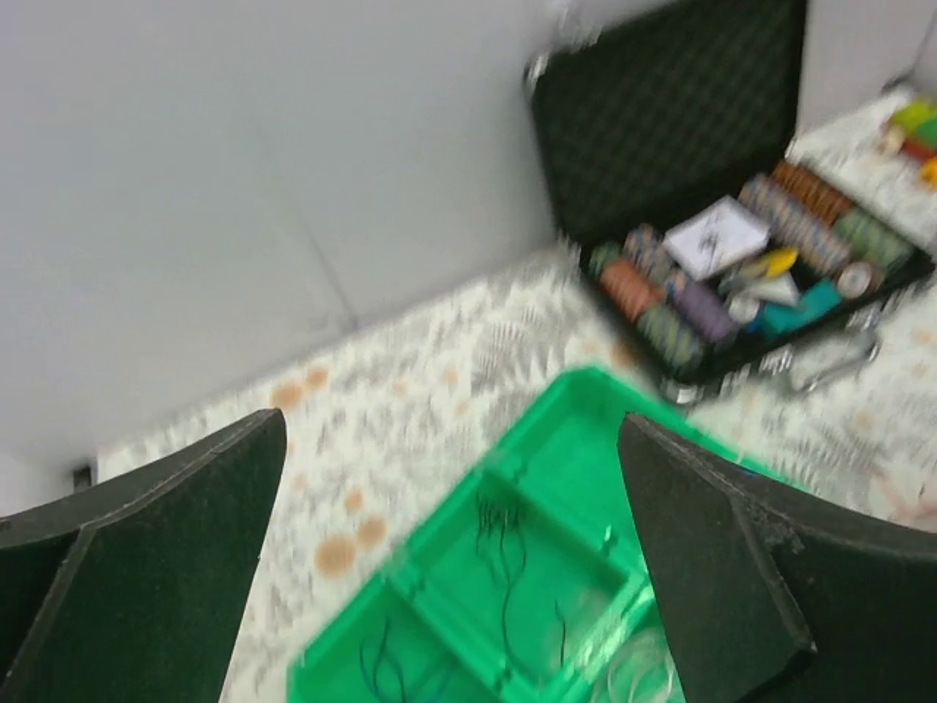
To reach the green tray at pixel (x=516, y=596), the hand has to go right.
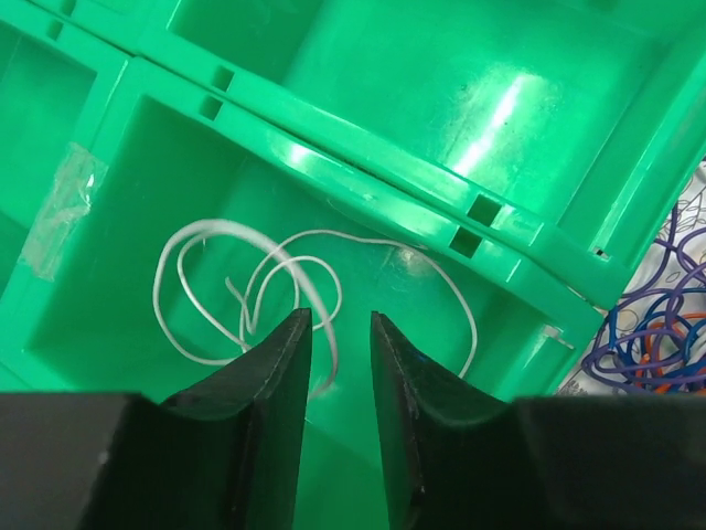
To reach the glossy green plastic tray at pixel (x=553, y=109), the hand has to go right.
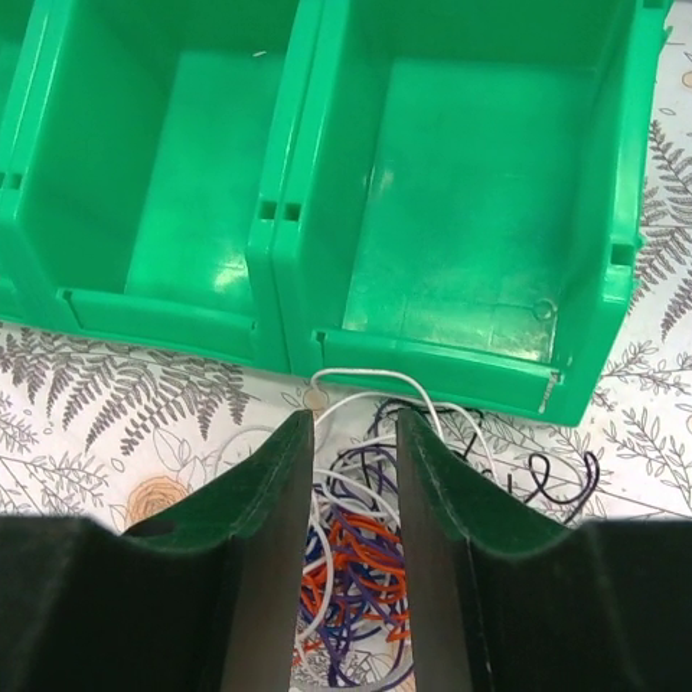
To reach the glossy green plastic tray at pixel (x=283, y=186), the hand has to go left.
